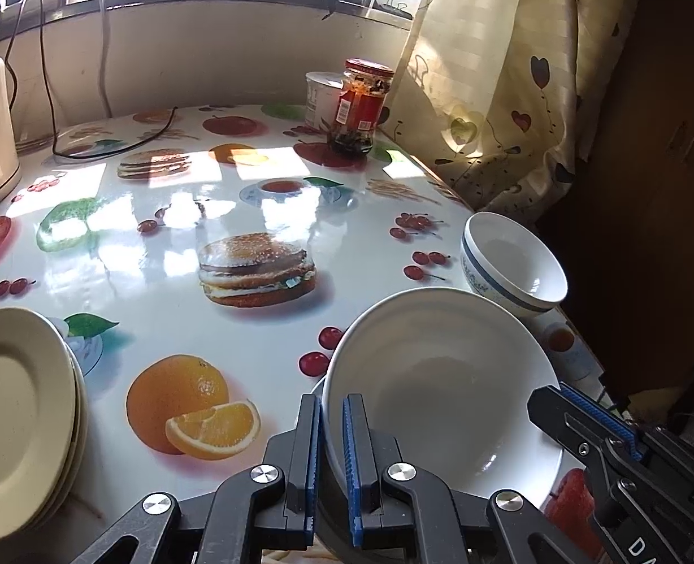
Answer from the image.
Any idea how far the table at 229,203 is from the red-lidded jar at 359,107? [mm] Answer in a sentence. The actual distance between the table at 229,203 and the red-lidded jar at 359,107 is close to 221 millimeters.
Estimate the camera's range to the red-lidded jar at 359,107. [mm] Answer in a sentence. From the viewpoint of this photo, the red-lidded jar at 359,107 is 414 millimeters away.
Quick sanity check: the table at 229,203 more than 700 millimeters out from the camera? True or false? false
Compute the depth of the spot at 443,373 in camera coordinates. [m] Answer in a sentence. The distance between the lens and the spot at 443,373 is 0.156 meters.
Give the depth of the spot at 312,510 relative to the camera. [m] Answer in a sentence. The distance from the camera to the spot at 312,510 is 0.067 meters.
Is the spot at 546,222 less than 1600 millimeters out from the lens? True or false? true
